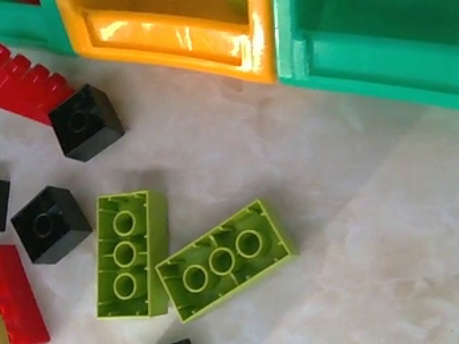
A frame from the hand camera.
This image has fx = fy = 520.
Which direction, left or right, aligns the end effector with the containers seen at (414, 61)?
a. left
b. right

b

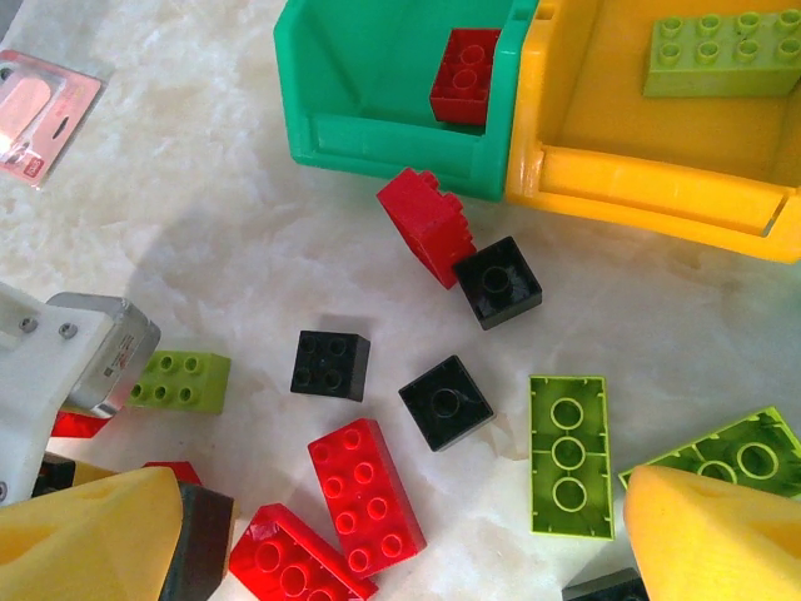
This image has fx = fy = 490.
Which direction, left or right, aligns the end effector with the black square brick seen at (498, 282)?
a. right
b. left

a

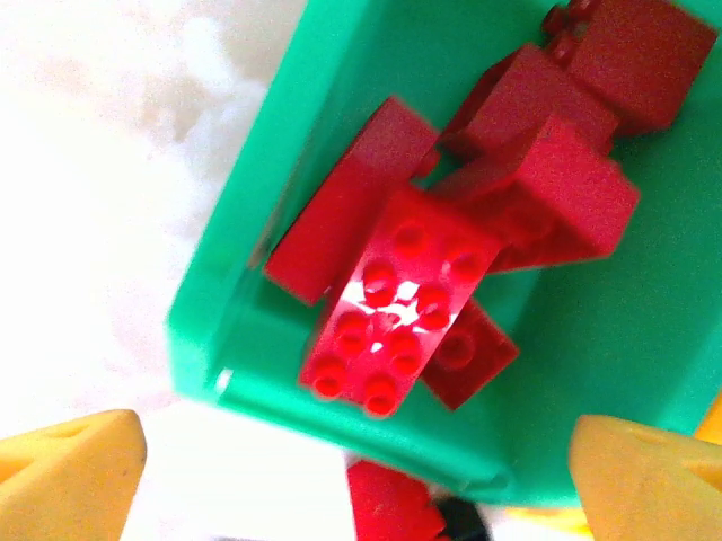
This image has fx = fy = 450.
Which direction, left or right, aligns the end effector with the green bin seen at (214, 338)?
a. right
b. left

b

